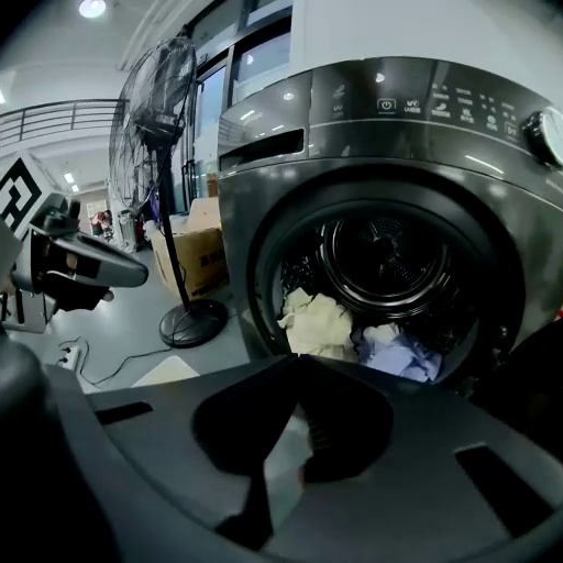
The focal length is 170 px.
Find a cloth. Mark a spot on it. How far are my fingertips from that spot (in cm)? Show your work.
Where the fingertips would meet: pixel (289, 352), depth ≈ 10.7 cm
Cloth: pixel (317, 326), depth ≈ 31.2 cm
Forward = object depth - fingertip depth = 31.2 - 10.7 = 20.5 cm
Right of the fingertips ≈ 4.1 cm
Down from the fingertips ≈ 4.7 cm
Total distance = √(forward² + right² + down²) = √(20.5² + 4.1² + 4.7²) = 21.4 cm
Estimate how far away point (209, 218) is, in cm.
116.5
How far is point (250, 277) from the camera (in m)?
0.319
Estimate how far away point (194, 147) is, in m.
1.666
